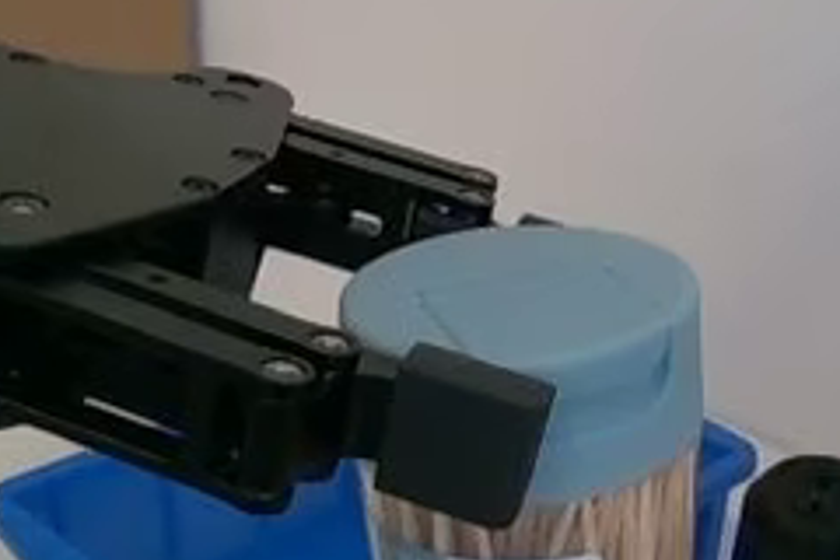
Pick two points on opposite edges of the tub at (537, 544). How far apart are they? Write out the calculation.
True span ≈ 4.5 cm
Edge pixels: (371, 553), (694, 513)
Apparent span = √((694 - 371)² + (553 - 513)²) = 325 px
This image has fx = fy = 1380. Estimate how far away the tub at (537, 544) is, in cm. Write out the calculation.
Depth = focal length · true span / apparent span = 1380 · 4.5 / 325 = 19.1 cm
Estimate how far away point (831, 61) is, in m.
0.586
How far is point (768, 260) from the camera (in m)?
0.647
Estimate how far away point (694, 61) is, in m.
0.637
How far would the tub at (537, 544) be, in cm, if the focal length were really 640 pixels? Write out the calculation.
Depth = focal length · true span / apparent span = 640 · 4.5 / 325 = 8.9 cm
